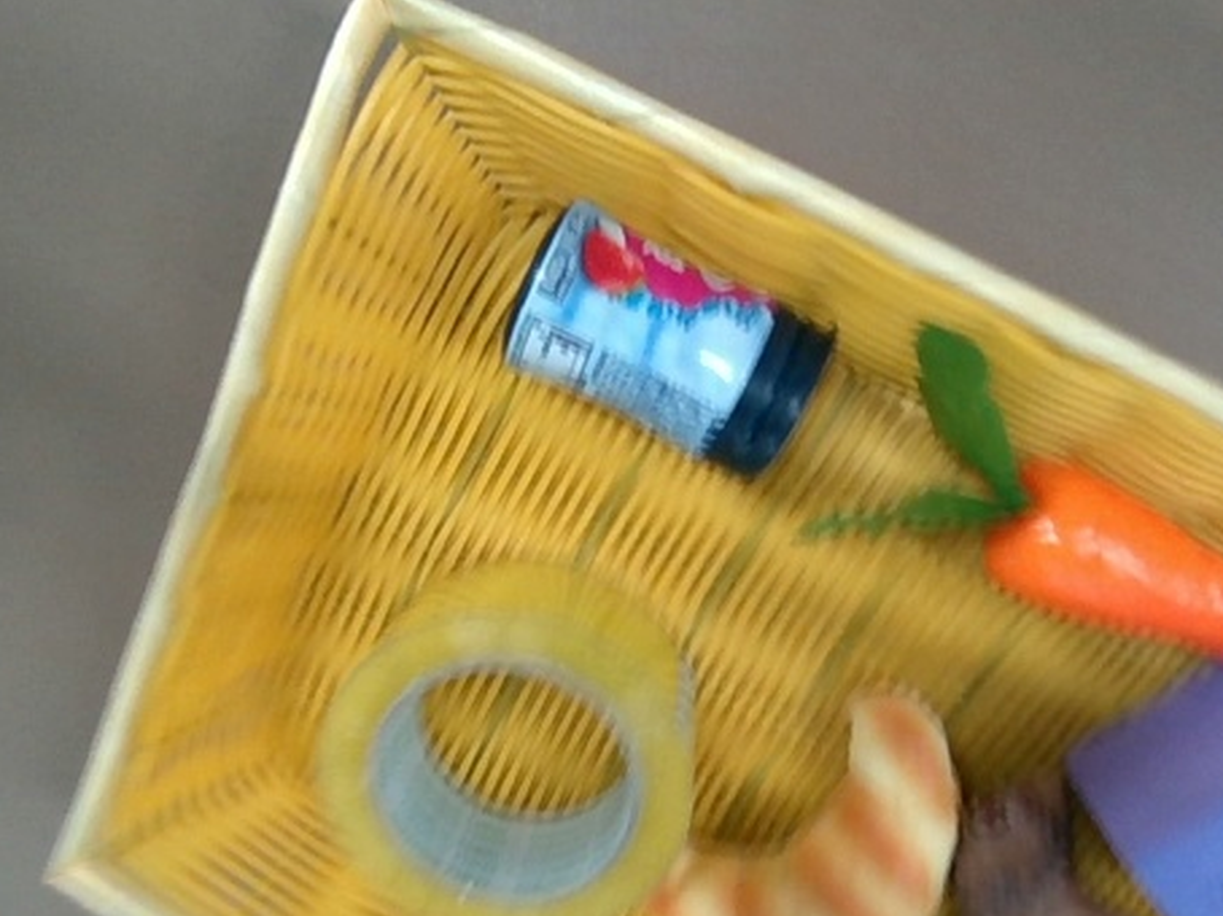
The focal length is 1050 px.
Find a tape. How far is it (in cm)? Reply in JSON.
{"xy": [464, 863], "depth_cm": 33.3}
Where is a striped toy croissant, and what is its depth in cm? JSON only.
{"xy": [825, 906], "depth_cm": 33.7}
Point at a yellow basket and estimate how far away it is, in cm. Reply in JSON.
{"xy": [381, 459], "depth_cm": 33.1}
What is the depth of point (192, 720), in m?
0.333
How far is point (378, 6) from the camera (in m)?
0.241
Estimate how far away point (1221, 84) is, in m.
0.291
